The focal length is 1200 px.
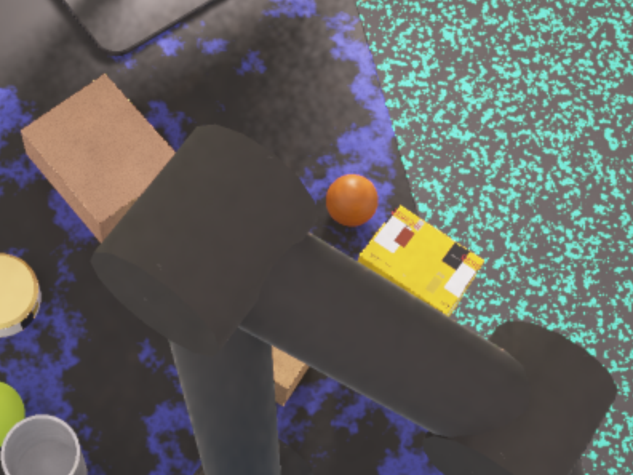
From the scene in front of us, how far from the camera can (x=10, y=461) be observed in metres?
1.144

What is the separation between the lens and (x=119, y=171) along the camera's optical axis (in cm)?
127.3

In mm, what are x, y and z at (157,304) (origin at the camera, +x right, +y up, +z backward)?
(-84, -36, -632)

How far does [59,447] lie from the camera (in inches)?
47.40

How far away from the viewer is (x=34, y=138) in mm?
1279

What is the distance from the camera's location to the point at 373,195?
1305 mm

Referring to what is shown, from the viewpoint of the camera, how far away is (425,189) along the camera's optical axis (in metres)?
2.230

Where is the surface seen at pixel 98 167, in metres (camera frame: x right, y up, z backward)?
(-0.234, 0.076, -1.273)

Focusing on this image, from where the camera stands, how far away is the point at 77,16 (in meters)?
1.401

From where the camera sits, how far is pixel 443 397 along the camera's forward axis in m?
0.711

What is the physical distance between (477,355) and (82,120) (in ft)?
2.291

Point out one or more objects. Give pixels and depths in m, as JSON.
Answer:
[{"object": "box", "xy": [96, 154], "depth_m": 1.279}, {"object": "mug", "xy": [45, 464], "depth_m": 1.195}, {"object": "ball", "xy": [352, 200], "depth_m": 1.293}]
